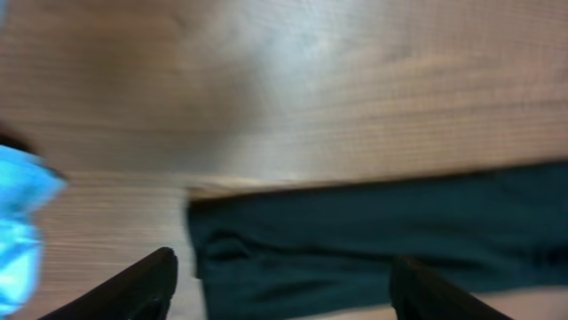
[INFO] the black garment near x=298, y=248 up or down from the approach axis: down
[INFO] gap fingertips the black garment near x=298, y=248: 21.7 cm
